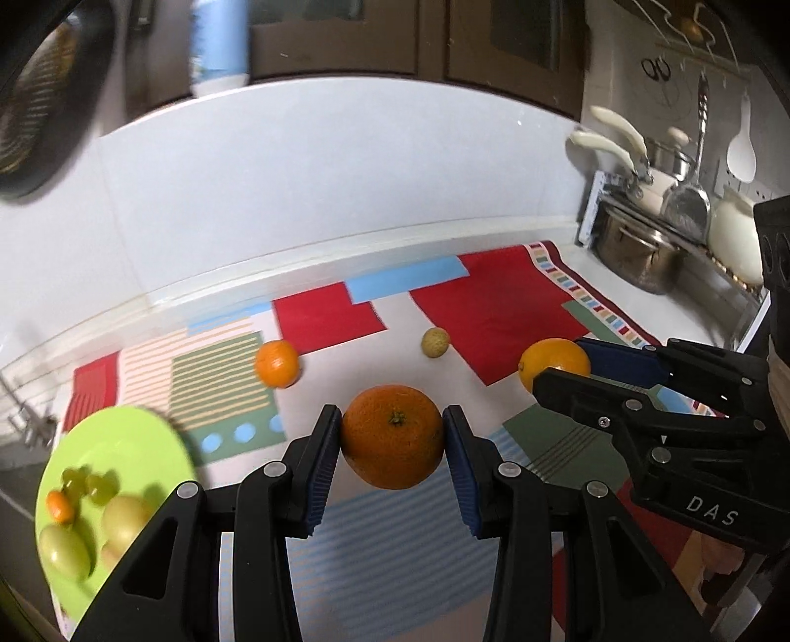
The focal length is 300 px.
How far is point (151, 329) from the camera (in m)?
0.267
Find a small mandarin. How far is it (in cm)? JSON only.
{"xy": [278, 363], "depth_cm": 23.1}
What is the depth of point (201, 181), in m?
0.223
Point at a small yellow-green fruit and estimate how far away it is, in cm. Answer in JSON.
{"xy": [435, 342], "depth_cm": 26.9}
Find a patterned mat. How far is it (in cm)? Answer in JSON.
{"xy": [494, 306], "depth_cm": 33.8}
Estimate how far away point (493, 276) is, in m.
0.379
